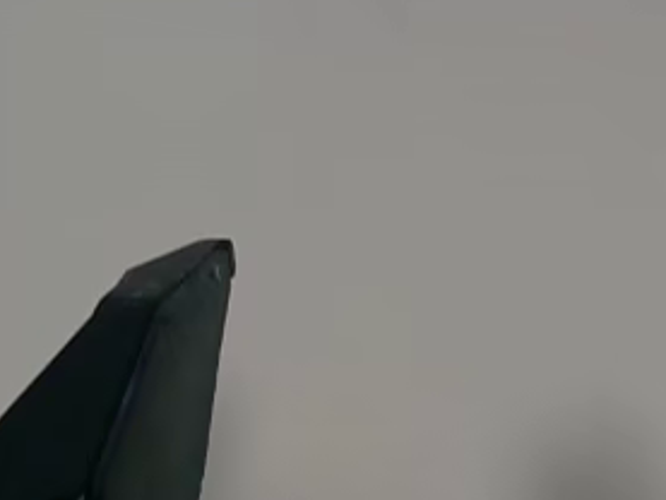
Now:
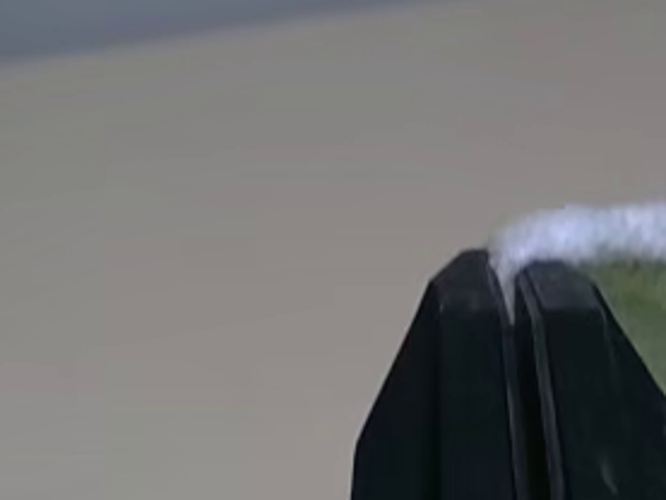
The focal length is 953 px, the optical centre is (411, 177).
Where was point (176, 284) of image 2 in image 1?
out of view
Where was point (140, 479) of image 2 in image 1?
out of view
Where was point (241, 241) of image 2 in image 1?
out of view
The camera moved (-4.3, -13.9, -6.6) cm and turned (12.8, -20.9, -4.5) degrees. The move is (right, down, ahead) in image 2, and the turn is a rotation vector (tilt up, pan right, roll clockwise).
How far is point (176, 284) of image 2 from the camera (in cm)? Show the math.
Match in image 1: out of view, so can't triangulate
Depth ≈ 57.1 cm
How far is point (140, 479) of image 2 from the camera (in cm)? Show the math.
Match in image 1: out of view, so can't triangulate
Depth ≈ 43.1 cm
